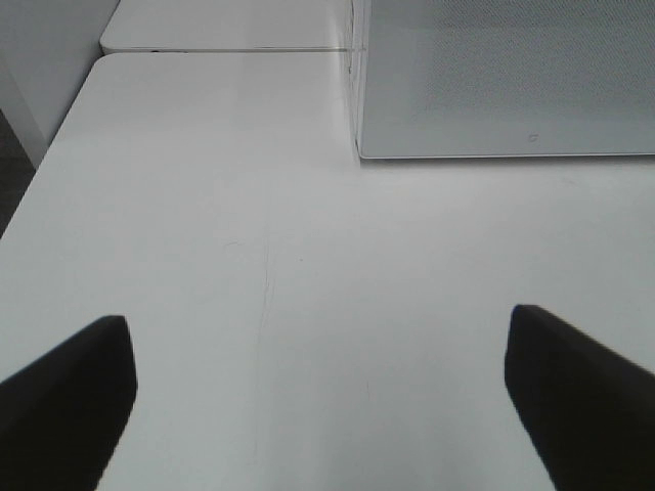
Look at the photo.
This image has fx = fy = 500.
The point at 259,129 appears at a camera distance of 57.1 cm.
Looking through the camera, the microwave seen at 511,71 is about 43.4 cm away.
In this photo, of the point at 255,73 and the point at 227,371, the one closer to the camera is the point at 227,371.
The distance from the camera to the point at 213,128 is 57.5 cm.
Given the point at 602,155 and the point at 624,264, the farther one from the lens is the point at 602,155.
The distance from the camera to the point at 253,233 comes out to 46.5 cm.
The point at 255,73 and the microwave seen at 511,71 are 33.6 cm apart.
